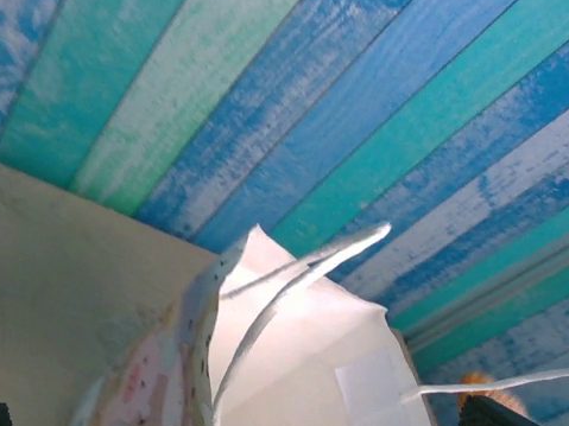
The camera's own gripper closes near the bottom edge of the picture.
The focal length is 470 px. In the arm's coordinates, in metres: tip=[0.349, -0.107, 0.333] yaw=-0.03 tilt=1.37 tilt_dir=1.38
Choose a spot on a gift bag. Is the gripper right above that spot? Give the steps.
Gift bag: pixel (271, 366)
Going straight down, the gripper lands: below the picture
Gap right in the picture: about 0.159 m
Gap up in the picture: about 0.170 m
Picture right, in the arm's axes = (cos(yaw), sin(yaw)) = (cos(-0.03), sin(-0.03)) = (1.000, -0.030)
Picture up, in the arm's axes = (-sin(yaw), cos(yaw)) = (0.030, 1.000)
Move = gap right * picture right + gap up * picture up = 0.159 * (1.000, -0.030) + 0.170 * (0.030, 1.000) = (0.164, 0.165) m
New position = tip + move = (0.349, -0.107) + (0.164, 0.165) = (0.513, 0.058) m
Length of the move = sqrt(0.164^2 + 0.165^2) = 0.233 m
Lined up (within 0.02 m)? 0.233 >= 0.02, so no
